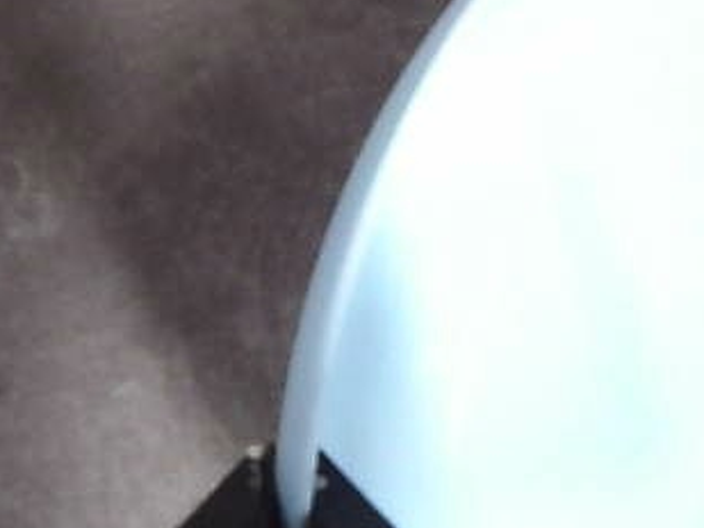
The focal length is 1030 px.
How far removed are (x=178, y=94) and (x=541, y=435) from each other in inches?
5.94

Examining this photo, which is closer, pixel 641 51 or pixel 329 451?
pixel 329 451

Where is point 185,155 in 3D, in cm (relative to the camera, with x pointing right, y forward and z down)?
(-4.5, 27.6, -2.9)

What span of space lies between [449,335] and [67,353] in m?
0.14

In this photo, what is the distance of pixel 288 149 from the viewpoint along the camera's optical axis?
0.926ft

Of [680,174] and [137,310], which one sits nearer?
[680,174]

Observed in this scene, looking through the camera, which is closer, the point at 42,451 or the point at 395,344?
the point at 395,344

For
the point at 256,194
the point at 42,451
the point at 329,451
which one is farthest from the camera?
the point at 256,194

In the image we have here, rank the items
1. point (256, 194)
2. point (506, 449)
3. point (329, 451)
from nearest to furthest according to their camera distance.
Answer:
point (329, 451), point (506, 449), point (256, 194)

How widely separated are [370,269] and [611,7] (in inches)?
2.28

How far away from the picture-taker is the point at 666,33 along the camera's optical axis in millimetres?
172

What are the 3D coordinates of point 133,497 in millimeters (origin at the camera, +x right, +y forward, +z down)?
(-56, 259, 59)

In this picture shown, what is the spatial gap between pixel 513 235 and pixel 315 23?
14.6 centimetres

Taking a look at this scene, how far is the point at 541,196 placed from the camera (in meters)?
0.17

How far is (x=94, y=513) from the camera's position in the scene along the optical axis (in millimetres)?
257

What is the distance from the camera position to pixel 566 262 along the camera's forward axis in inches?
6.76

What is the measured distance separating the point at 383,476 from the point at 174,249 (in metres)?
0.14

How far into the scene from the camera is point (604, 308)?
178 mm

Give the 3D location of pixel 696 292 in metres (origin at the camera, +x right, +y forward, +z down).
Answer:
(0.061, 0.189, 0.005)

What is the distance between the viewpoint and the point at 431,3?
300mm

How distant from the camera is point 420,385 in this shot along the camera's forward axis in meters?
0.16

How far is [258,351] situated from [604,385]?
0.11m

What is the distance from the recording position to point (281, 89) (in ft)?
0.94
